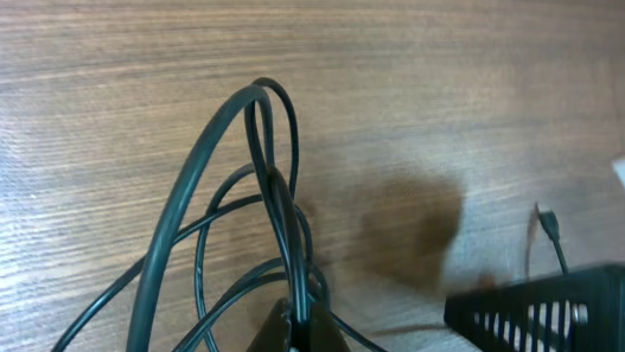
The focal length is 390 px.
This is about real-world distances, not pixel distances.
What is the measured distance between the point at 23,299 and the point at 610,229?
398 mm

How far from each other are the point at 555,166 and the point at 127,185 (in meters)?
0.30

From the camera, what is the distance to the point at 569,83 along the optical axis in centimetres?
31.5

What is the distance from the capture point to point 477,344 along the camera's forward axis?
0.591 feet

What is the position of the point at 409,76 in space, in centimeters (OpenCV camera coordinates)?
(6.5, -6.6, 26.0)

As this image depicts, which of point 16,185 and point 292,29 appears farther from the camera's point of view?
point 292,29

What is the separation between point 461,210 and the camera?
0.858 feet

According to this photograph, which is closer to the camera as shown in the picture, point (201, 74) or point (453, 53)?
point (201, 74)

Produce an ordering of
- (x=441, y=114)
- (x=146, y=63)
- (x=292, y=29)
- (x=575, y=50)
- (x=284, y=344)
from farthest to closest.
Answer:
(x=575, y=50), (x=441, y=114), (x=292, y=29), (x=146, y=63), (x=284, y=344)

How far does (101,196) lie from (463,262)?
0.726 ft

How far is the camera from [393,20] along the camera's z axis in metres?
0.26

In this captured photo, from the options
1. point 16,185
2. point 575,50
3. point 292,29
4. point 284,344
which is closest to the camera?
point 284,344

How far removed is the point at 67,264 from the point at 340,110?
0.552 feet

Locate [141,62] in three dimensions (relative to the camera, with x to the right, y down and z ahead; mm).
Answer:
(-90, -60, 201)

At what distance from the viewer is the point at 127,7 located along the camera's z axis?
0.664 ft

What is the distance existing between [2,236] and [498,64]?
32.4cm

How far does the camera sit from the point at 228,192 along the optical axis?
0.21 meters

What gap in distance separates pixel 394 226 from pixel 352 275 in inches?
1.61

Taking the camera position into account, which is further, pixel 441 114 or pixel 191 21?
pixel 441 114

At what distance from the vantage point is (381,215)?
0.24m

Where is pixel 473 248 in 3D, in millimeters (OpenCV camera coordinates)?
(109, 49, 261)

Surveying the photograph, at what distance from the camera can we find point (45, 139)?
0.18 metres

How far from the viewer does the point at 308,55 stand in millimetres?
236
